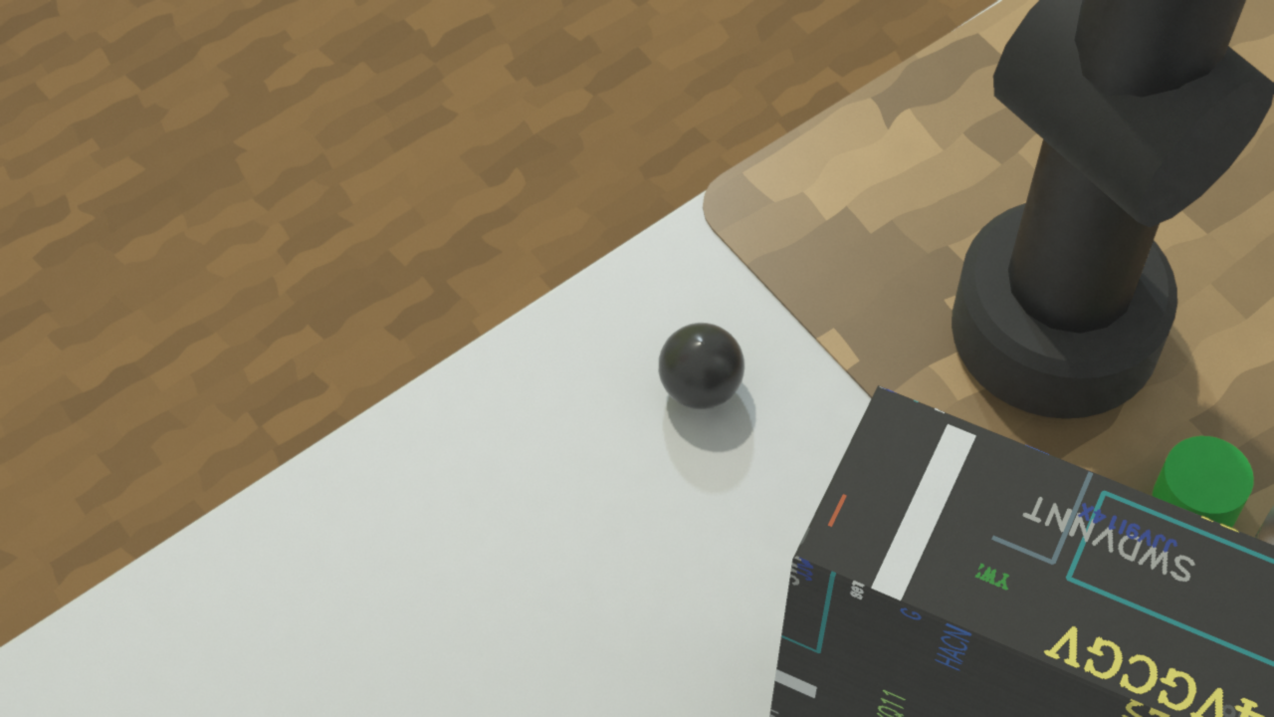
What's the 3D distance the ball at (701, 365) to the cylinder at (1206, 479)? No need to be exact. 171 mm
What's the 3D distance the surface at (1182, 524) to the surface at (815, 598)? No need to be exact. 94 mm
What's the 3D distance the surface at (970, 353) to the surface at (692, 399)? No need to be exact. 98 mm
